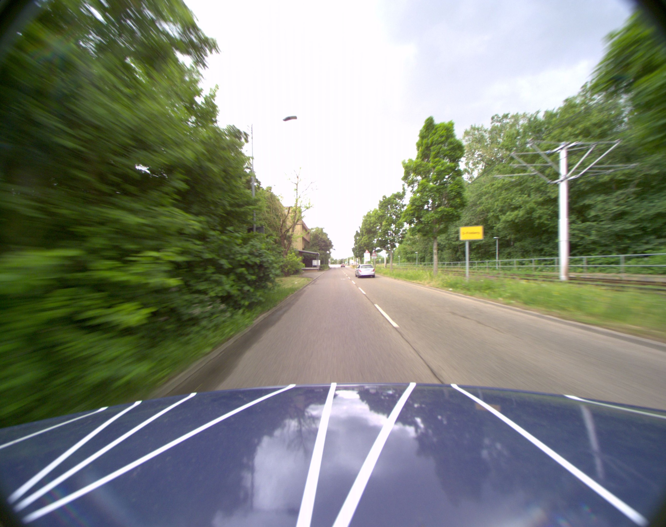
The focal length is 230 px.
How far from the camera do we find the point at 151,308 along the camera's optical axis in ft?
12.7

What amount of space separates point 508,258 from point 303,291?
2829cm

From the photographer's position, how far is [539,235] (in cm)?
2404

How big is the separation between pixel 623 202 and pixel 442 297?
53.2ft

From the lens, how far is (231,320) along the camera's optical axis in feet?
20.4

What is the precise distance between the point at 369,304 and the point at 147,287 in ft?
24.5

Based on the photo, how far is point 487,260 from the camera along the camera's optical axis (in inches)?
1284

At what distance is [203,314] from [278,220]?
61.0 feet

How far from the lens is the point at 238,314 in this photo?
7339mm

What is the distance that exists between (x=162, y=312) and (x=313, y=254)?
5272 cm

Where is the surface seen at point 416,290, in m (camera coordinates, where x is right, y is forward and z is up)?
(4.52, 12.85, -1.33)

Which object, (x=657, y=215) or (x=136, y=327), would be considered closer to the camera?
(x=136, y=327)

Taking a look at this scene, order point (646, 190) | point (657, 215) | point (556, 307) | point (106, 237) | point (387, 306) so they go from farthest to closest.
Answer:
point (646, 190) → point (657, 215) → point (387, 306) → point (556, 307) → point (106, 237)

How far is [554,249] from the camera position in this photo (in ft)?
70.0

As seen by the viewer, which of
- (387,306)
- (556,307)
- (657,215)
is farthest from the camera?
(657,215)

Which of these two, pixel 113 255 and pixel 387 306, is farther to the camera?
pixel 387 306

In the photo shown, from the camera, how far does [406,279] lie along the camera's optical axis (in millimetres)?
18606

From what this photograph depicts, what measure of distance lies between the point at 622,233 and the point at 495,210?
9.80m

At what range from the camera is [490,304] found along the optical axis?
780cm

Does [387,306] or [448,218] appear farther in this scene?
[448,218]

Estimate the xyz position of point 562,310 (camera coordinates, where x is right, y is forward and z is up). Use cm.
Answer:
(576, 591, -111)

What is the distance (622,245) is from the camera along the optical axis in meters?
16.5

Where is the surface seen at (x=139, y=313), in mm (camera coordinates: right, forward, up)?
(-2805, 3370, -681)
